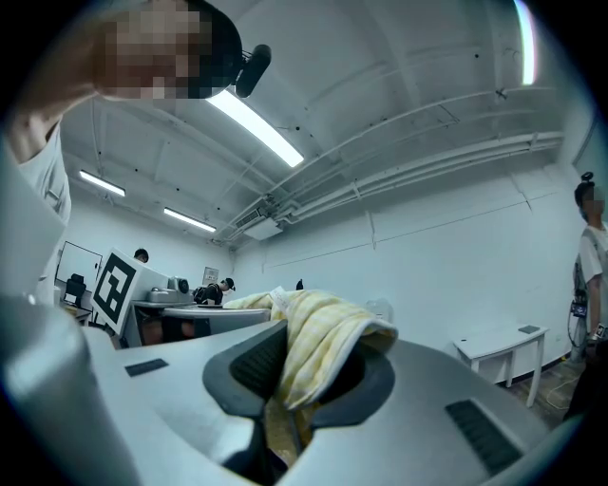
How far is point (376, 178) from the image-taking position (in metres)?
1.501

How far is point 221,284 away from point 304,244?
66.29 inches

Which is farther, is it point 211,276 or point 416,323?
point 211,276

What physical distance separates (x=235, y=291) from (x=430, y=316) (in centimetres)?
427.2

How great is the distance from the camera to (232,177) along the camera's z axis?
231.7 cm

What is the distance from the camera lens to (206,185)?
7.792 feet

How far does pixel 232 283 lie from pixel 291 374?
2.760 meters

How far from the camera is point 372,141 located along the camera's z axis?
72.44 inches

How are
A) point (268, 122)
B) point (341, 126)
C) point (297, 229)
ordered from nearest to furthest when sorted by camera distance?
point (268, 122)
point (341, 126)
point (297, 229)

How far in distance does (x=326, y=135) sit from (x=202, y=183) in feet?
7.867

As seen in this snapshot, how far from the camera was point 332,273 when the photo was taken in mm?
2121

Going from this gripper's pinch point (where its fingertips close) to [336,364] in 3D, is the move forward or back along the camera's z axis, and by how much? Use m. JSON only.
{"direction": "back", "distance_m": 0.022}

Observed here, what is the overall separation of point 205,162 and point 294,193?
1647 mm

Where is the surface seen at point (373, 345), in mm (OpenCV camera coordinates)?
(54, 78, 93)

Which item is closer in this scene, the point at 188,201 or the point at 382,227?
the point at 382,227

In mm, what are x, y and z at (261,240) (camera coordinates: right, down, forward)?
(-1106, -166, 3617)

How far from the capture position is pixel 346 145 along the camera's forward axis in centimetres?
194.8

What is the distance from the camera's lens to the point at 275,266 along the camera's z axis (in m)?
2.969

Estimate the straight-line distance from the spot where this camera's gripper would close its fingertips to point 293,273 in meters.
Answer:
2.550

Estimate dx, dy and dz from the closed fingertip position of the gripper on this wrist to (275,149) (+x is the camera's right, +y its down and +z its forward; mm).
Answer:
(-286, -1059, 1187)

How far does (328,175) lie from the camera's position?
203.1 centimetres

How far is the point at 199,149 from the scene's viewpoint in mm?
1597

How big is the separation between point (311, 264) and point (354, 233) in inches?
34.93

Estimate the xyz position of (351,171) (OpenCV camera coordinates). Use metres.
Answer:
(0.794, -1.294, 2.213)

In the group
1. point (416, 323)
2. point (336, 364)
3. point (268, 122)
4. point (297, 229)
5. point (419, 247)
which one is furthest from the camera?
point (297, 229)

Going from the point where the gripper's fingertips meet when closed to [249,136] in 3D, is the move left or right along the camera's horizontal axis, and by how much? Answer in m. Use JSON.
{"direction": "left", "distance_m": 0.795}

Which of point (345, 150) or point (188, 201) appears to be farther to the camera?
point (188, 201)
